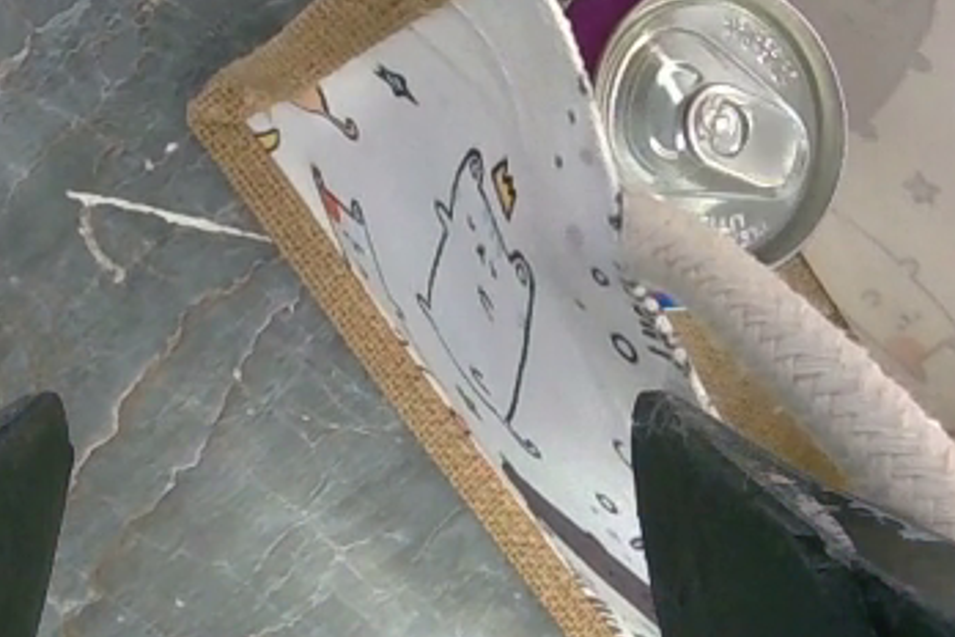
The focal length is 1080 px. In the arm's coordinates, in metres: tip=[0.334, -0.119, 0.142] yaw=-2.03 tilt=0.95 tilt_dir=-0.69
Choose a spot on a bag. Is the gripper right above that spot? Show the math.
Bag: at (413, 141)
Spot straight below the gripper: (194, 366)
Gap right in the image: about 0.021 m
Gap up in the image: about 0.041 m
Image right, in the arm's axes = (cos(yaw), sin(yaw)) = (cos(-2.03), sin(-2.03)) = (-0.443, -0.896)
Image up, in the arm's axes = (-sin(yaw), cos(yaw)) = (0.896, -0.443)
Move = gap right * image right + gap up * image up = 0.021 * (-0.443, -0.896) + 0.041 * (0.896, -0.443) = (0.027, -0.037) m
Goal = tip + move = (0.334, -0.119) + (0.027, -0.037) = (0.361, -0.156) m
Length of the move = sqrt(0.027^2 + (-0.037)^2) = 0.046 m
Lined up (within 0.02 m)? 0.046 >= 0.02, so no
